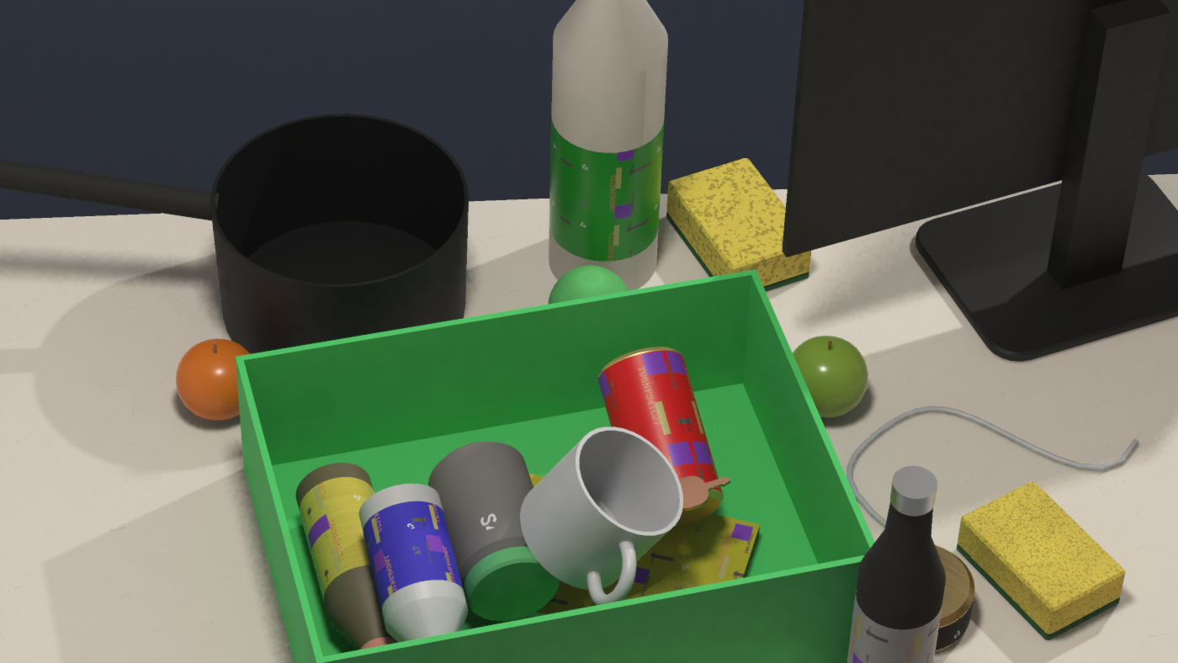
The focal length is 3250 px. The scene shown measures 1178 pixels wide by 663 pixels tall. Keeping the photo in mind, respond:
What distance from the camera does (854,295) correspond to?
8.616 ft

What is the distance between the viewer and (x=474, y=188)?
305.2 centimetres

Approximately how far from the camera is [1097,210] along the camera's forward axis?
257.3 centimetres

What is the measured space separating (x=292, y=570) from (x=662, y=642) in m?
0.262

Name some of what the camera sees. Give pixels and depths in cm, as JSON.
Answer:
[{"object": "key", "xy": [698, 490], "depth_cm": 235.4}]

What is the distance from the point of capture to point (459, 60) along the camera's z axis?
2.941 meters

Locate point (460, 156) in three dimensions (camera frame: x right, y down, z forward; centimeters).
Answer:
(-11.9, -16.3, 302.2)

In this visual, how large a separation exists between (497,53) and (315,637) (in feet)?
2.866

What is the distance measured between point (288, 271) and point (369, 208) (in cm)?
8.9

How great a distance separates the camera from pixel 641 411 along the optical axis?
7.834ft

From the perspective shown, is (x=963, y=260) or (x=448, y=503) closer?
(x=448, y=503)

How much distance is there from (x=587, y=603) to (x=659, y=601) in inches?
5.50

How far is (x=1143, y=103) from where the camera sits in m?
2.508

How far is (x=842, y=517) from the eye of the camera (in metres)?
2.328

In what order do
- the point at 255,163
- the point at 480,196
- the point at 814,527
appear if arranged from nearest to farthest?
the point at 814,527 → the point at 255,163 → the point at 480,196

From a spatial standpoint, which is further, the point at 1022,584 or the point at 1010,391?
the point at 1010,391

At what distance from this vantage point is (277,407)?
2.432 meters

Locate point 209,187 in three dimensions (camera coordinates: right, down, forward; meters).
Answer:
(-0.352, -0.134, 3.023)
